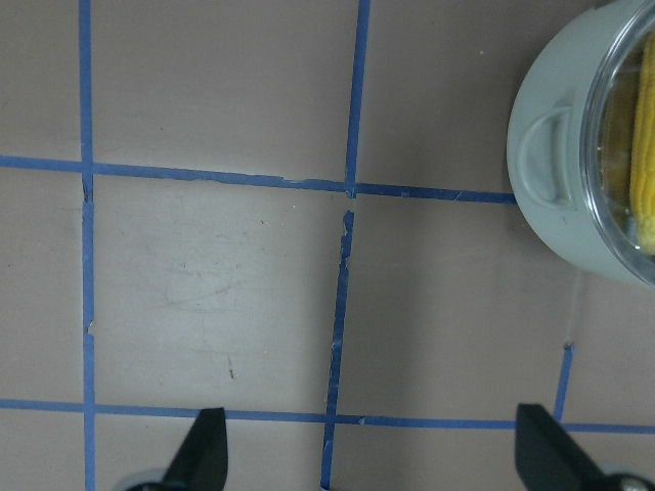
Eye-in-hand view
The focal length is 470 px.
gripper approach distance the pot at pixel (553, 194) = 20 cm
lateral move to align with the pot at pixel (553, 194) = right 15 cm
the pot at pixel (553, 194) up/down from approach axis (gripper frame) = up 7 cm
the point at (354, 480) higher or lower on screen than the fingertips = lower
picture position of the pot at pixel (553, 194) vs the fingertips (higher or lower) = higher
